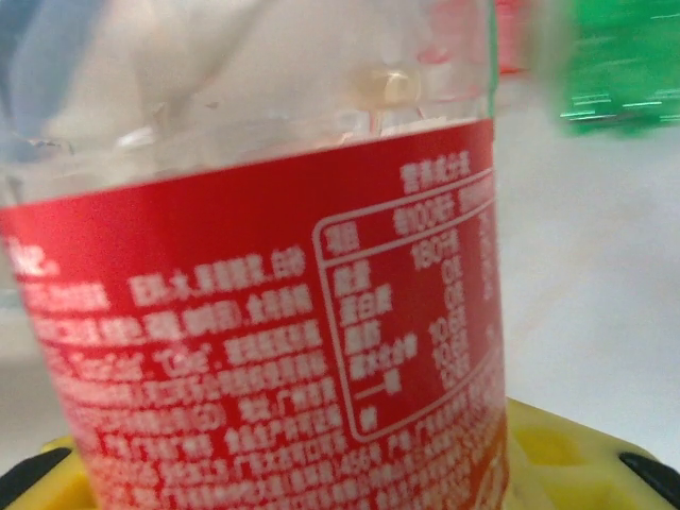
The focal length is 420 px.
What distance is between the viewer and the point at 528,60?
0.268 meters

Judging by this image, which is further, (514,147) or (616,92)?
(514,147)

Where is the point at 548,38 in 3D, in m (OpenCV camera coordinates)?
(0.133, -0.136, 0.261)

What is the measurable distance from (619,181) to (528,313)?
0.092 metres

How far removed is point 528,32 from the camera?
26.8cm

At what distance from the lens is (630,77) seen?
8.96 inches

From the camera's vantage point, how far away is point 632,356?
0.739 feet

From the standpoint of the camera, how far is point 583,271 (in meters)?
0.242

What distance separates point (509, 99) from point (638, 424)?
0.207m

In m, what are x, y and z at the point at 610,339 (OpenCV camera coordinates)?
(0.153, 0.047, 0.232)

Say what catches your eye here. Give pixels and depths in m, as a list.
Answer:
- red-label bottle (266, 319): 0.050 m

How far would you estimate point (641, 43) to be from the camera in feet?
0.737

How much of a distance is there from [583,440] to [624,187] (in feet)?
0.708

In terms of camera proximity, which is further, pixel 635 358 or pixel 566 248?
pixel 566 248

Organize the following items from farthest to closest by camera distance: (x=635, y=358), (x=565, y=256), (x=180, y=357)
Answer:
1. (x=565, y=256)
2. (x=635, y=358)
3. (x=180, y=357)

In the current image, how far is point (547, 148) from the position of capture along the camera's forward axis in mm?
259

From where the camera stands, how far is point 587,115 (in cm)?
24.3

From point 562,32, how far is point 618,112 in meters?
0.064
